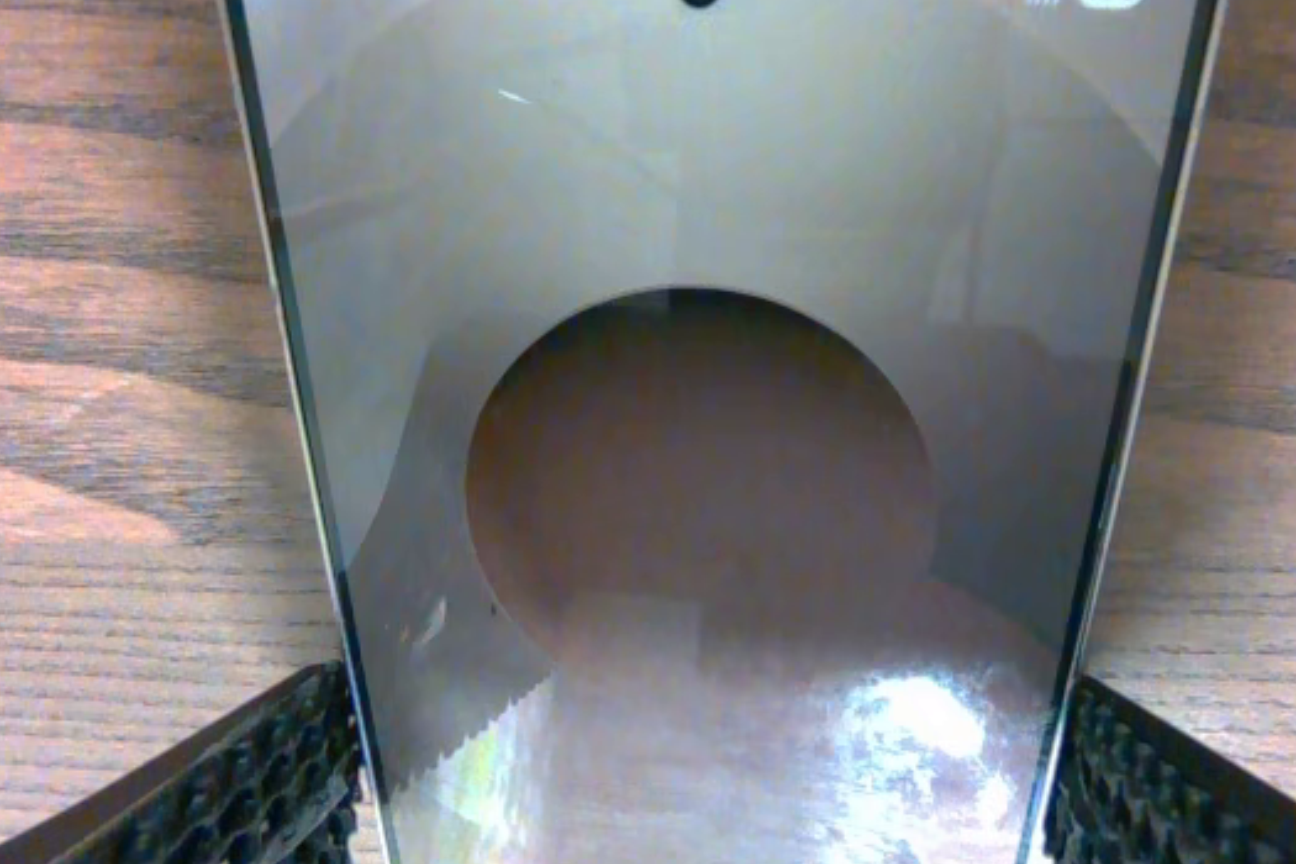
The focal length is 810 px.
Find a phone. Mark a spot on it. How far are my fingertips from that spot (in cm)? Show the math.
Where the fingertips would meet: at (713, 719), depth ≈ 9.5 cm
Phone: at (719, 245), depth ≈ 7.3 cm
Ahead = object depth − fingertip depth = 7.3 − 9.5 = -2.2 cm
Right of the fingertips ≈ 0.1 cm
Down from the fingertips ≈ -5.1 cm
Straight-line distance = √(ahead² + right² + down²) = √((-2.2)² + 0.1² + (-5.1)²) = 5.6 cm
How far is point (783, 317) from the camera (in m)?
0.076
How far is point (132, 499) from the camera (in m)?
0.091
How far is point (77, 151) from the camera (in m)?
0.078
